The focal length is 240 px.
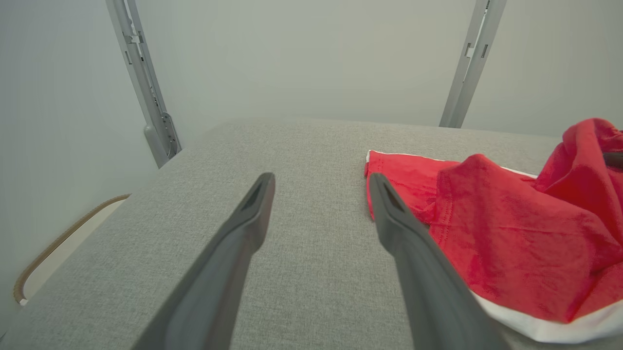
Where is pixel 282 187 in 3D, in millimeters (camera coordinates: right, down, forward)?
(-36, 25, 299)

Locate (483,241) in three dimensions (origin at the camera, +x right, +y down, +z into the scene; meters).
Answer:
(0.145, 0.062, 0.194)

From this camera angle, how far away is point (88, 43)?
20.35 inches

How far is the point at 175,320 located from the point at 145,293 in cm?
19.6

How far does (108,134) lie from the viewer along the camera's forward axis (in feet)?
1.951

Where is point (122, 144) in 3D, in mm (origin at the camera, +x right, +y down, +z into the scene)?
(-525, -66, 644)

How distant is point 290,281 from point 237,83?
0.713 meters

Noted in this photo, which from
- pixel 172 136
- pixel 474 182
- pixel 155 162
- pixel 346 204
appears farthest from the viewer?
pixel 172 136

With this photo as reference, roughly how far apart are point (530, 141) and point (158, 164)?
0.996 m

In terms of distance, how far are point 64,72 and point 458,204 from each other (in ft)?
2.455

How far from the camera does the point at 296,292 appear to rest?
0.197 m

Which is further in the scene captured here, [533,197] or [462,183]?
[462,183]

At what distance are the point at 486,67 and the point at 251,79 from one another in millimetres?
703

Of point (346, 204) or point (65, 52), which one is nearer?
point (346, 204)

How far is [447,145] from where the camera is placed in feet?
1.292

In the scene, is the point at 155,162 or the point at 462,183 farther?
the point at 155,162

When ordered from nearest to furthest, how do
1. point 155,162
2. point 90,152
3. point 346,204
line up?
point 346,204, point 90,152, point 155,162

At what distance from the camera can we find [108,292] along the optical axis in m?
0.197

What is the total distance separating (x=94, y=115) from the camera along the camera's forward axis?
54.9cm

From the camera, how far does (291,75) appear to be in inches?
29.02

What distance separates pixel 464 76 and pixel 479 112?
135 mm

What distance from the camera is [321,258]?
220mm

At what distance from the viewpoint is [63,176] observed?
19.11 inches
